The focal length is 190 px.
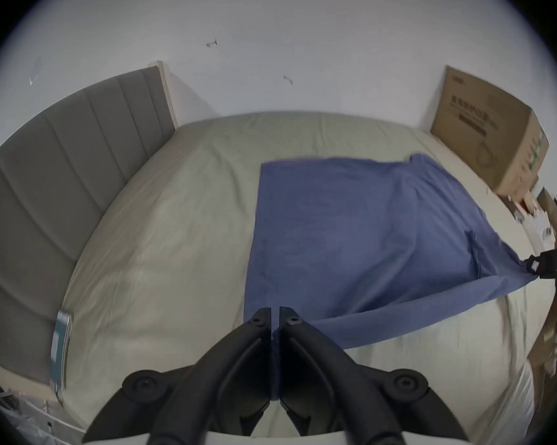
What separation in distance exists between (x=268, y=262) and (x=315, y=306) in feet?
0.29

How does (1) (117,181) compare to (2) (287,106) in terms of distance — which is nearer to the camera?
(1) (117,181)

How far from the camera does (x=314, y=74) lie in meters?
0.69

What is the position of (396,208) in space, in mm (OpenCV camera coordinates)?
(227, -31, 312)

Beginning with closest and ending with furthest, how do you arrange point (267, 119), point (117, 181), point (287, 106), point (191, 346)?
point (191, 346) < point (117, 181) < point (267, 119) < point (287, 106)

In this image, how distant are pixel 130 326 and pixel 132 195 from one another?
0.37 metres

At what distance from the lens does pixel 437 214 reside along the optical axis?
31.1 centimetres

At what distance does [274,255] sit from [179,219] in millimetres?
205

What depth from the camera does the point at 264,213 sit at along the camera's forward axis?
1.056 feet

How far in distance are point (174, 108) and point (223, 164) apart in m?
0.66

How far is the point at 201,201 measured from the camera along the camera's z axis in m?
0.36

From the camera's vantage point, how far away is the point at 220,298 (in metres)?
0.23

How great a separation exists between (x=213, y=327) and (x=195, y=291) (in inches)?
2.31

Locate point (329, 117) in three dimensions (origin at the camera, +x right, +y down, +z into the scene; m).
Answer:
(0.230, -0.478, 0.742)

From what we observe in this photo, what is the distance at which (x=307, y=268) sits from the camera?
24.0 centimetres

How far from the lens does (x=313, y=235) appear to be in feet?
0.91

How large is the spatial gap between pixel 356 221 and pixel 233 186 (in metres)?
0.26

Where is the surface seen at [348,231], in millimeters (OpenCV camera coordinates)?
(110, 13, 280)

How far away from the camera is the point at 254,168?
0.44 m

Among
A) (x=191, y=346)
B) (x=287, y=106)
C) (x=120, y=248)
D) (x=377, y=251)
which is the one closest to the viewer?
(x=191, y=346)

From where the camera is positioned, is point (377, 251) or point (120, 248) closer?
point (377, 251)

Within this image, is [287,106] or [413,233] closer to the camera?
[413,233]

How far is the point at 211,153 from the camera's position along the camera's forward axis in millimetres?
511
